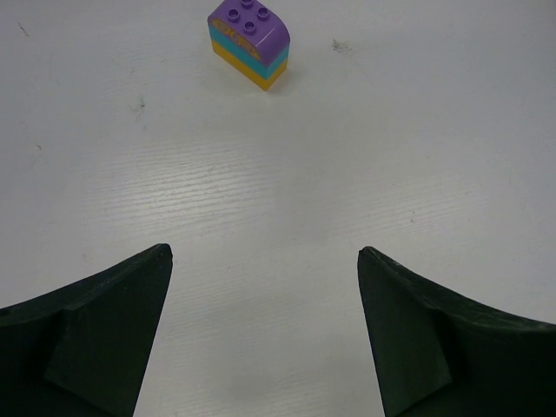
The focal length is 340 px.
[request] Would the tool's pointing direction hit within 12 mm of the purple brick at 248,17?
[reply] No
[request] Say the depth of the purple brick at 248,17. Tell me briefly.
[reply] It's 259 mm away.
